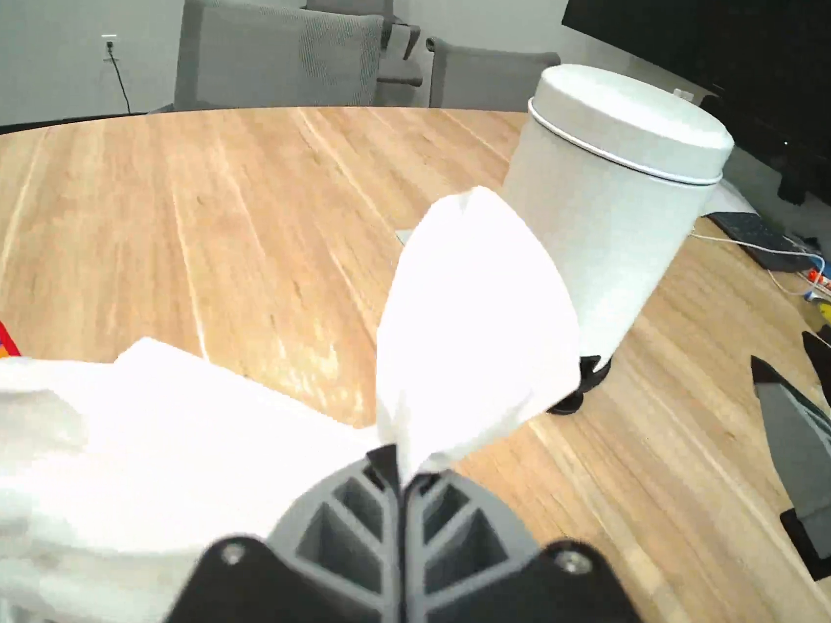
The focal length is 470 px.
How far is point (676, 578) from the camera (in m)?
0.346
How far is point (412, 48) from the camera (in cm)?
234.2
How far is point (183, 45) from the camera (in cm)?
98.3
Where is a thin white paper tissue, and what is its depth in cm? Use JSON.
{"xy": [479, 340], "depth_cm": 12.1}
